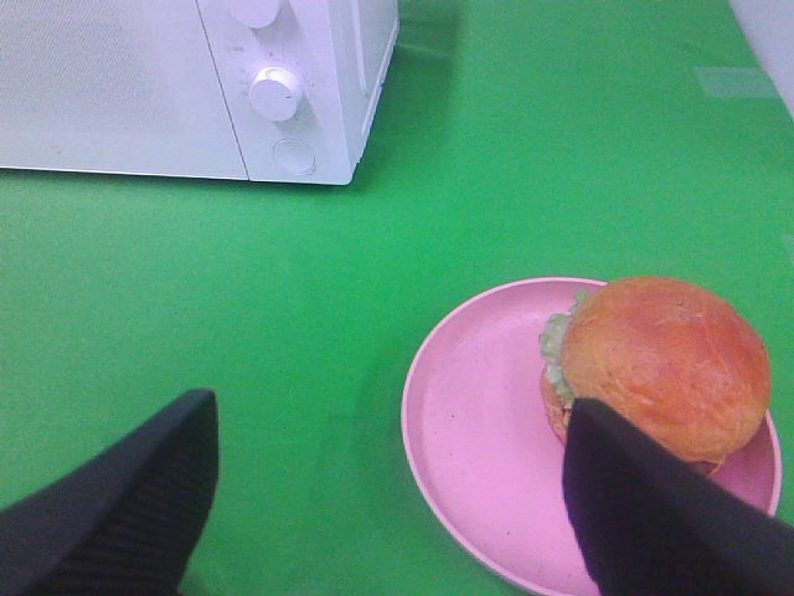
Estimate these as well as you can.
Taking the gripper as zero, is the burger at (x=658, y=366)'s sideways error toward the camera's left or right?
right
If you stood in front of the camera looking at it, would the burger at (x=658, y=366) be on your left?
yes
